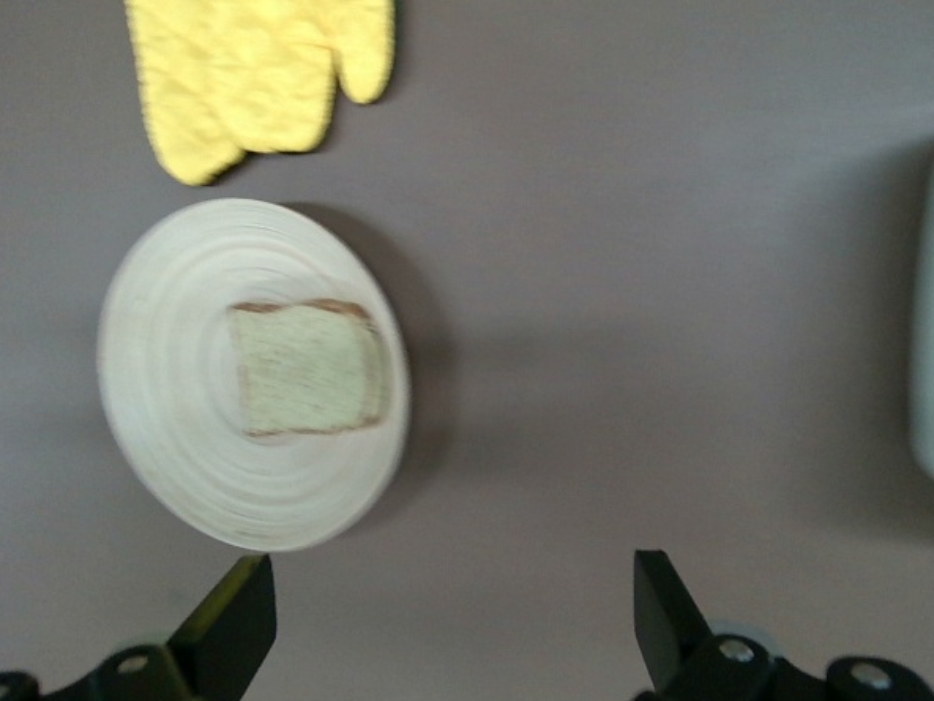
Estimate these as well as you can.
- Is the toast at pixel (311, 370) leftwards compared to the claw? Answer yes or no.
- Yes.
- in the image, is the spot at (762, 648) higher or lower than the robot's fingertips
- Lower.
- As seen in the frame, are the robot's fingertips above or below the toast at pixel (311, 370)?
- Below.
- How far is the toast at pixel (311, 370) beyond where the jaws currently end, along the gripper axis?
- 35 cm.
